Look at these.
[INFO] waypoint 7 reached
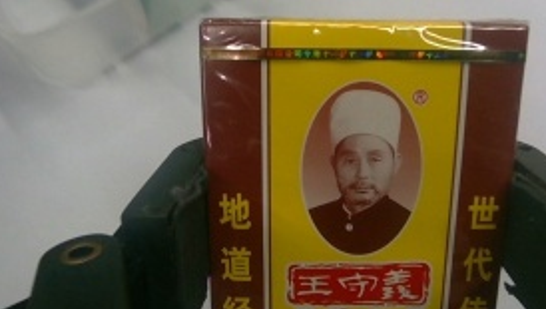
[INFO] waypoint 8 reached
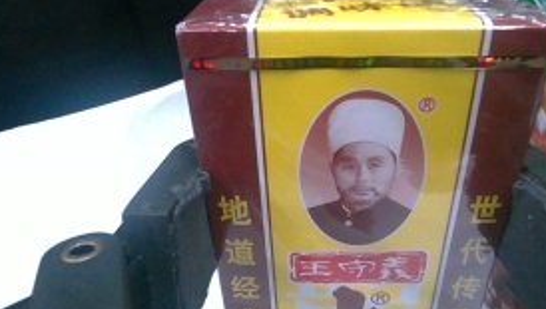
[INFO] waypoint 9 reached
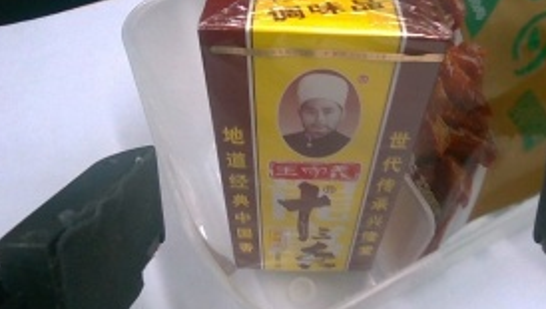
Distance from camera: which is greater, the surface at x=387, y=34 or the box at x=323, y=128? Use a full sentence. Ranking the surface at x=387, y=34 and the box at x=323, y=128 by depth, the farther comes out as the box at x=323, y=128.
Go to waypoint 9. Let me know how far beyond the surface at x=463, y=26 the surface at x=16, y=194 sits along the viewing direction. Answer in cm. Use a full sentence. The surface at x=16, y=194 sits deeper in the scene than the surface at x=463, y=26, by 11.3 centimetres.
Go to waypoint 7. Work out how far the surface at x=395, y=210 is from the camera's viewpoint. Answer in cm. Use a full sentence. By my estimate, the surface at x=395, y=210 is 8.2 centimetres from the camera.
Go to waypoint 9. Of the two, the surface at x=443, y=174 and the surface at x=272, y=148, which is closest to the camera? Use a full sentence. For the surface at x=443, y=174 versus the surface at x=272, y=148, closer to the camera is the surface at x=272, y=148.
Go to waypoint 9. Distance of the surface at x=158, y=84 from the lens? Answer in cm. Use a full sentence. In camera coordinates, the surface at x=158, y=84 has a depth of 19.6 centimetres.
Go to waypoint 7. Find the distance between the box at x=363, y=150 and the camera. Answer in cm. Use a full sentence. The estimated depth of the box at x=363, y=150 from the camera is 8.0 centimetres.
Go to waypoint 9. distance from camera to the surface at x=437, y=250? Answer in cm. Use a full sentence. Seen from the camera, the surface at x=437, y=250 lies at a depth of 15.0 centimetres.
